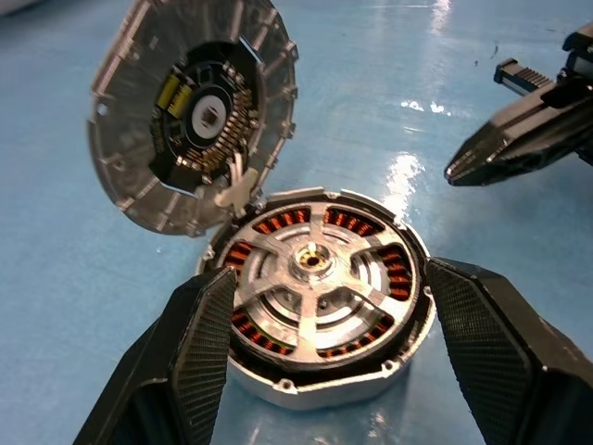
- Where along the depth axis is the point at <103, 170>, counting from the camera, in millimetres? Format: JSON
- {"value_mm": 99}
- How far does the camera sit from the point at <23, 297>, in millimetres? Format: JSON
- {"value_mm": 173}
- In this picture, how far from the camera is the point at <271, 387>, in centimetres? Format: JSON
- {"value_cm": 11.3}
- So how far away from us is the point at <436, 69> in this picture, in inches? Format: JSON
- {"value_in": 11.5}
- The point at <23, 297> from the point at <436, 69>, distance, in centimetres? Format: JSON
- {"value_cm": 31.3}
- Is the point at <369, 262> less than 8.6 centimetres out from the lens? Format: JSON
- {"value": false}
